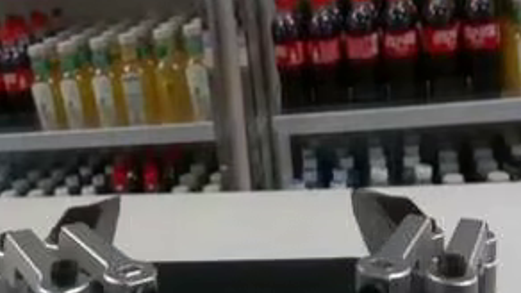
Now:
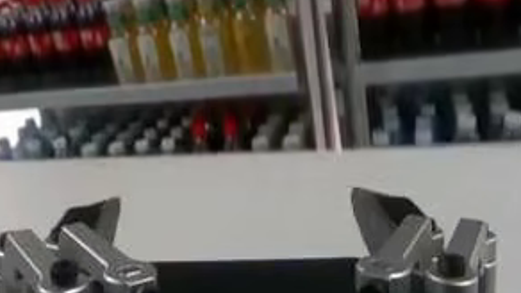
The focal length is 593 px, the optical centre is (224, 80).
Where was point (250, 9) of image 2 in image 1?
[172, 58]
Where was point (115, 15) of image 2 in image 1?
[39, 59]
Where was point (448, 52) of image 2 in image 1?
[361, 105]
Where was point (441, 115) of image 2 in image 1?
[358, 168]
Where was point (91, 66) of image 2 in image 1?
[14, 110]
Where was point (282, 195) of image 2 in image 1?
[166, 234]
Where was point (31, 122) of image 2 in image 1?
out of view
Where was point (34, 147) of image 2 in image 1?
out of view
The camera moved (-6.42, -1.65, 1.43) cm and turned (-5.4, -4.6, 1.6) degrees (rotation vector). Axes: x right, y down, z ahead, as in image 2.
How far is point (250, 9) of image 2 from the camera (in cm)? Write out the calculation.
Same point in image 1: (172, 58)
Lens distortion: small
Without the rotation = (172, 58) rotated by (5.4, 4.6, -1.6) degrees = (218, 3)
Parallax in x = 218 − 250 = -32 px
Pixels from centre = 218 − 224 = -6 px
Depth = (focal length × move right − pixels from centre × move ahead) / parallax = (593 × (-6.42) − (-6) × 1.43) / (-32) = (-3807.06 − (-8.58)) / (-32) = -3798.48 / (-32) = 118.7 cm
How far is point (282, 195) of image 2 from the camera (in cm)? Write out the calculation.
Same point in image 1: (166, 234)
Lens distortion: small
Without the rotation = (166, 234) rotated by (5.4, 4.6, -1.6) degrees = (218, 176)
Parallax in x = 218 − 282 = -64 px
Pixels from centre = 218 − 224 = -6 px
Depth = (focal length × move right − pixels from centre × move ahead) / parallax = (593 × (-6.42) − (-6) × 1.43) / (-64) = (-3807.06 − (-8.58)) / (-64) = -3798.48 / (-64) = 59.4 cm
